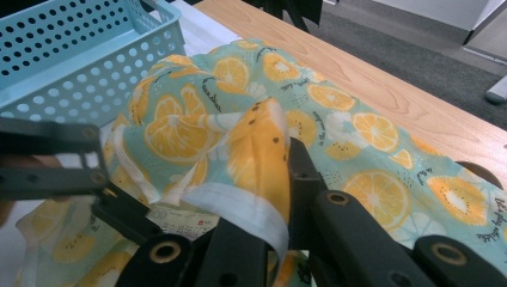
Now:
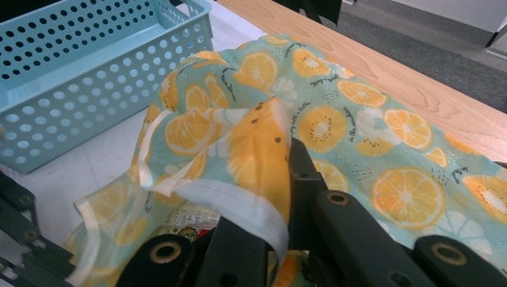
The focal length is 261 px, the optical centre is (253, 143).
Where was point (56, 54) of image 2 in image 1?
[26, 62]
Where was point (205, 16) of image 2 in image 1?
[175, 23]
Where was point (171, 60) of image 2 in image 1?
[142, 68]
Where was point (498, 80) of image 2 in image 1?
[474, 77]
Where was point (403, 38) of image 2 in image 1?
[385, 37]
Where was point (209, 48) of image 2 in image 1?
[182, 53]
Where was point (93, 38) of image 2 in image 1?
[65, 46]
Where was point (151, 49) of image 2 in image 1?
[120, 58]
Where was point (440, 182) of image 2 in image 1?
[405, 184]
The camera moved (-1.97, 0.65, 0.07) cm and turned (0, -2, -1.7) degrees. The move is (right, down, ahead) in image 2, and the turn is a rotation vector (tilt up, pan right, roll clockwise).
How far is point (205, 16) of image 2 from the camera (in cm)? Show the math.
Match in image 1: (175, 23)
Lens distortion: small
With the camera's turn undone = (175, 23) rotated by (0, 2, 1.7) degrees = (188, 22)
Shift in x = 188 - 205 = -17 px
Pixels from centre = 188 - 253 = -65 px
Depth = (focal length · move right - pixels from centre · move ahead) / shift = (261 · (-1.97) - (-65) · 0.07) / (-17) = (-514.17 - (-4.55)) / (-17) = -509.62 / (-17) = 30.0 cm
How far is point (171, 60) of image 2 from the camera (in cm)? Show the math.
Match in image 1: (142, 68)
Lens distortion: small
With the camera's turn undone = (142, 68) rotated by (0, 2, 1.7) degrees = (155, 66)
Shift in x = 155 - 171 = -16 px
Pixels from centre = 155 - 253 = -98 px
Depth = (focal length · move right - pixels from centre · move ahead) / shift = (261 · (-1.97) - (-98) · 0.07) / (-16) = (-514.17 - (-6.86)) / (-16) = -507.31 / (-16) = 31.7 cm
